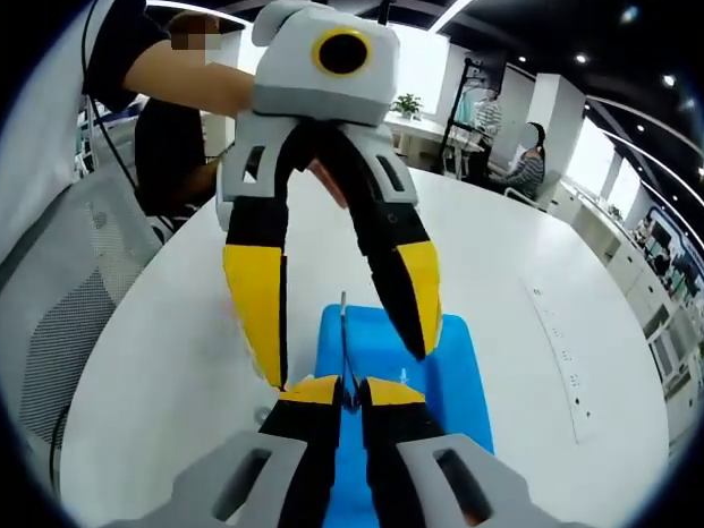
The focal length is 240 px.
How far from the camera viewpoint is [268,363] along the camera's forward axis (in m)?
0.073

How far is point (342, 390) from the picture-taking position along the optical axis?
10.4 cm

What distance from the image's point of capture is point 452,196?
0.559 metres

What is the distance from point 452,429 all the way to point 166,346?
0.273m

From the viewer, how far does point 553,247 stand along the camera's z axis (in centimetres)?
47.3

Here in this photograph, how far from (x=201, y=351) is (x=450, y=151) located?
2417 mm

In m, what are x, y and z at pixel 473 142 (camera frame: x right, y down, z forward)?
(1.115, -1.136, 1.801)

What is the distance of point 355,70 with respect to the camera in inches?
3.58

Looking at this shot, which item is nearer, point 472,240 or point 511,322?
point 511,322

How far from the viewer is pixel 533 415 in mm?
161

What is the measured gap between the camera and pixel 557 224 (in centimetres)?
64.0

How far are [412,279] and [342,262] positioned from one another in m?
0.212

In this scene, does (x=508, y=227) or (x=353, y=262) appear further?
(x=508, y=227)

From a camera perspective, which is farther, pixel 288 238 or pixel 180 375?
pixel 288 238

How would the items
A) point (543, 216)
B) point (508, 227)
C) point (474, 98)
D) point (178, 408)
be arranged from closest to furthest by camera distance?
point (178, 408) < point (508, 227) < point (543, 216) < point (474, 98)

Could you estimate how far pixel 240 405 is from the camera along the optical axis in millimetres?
155

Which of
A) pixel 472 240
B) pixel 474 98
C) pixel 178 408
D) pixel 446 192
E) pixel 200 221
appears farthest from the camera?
pixel 474 98

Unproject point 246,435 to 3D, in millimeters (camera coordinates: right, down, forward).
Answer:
(-31, 50, 52)

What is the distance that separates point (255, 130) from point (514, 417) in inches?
12.37

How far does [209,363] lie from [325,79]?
0.231 m

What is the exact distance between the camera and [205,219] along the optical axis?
13.38 inches

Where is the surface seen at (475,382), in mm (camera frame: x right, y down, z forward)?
(94, 89, 148)

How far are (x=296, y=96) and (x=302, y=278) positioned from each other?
8.07 inches
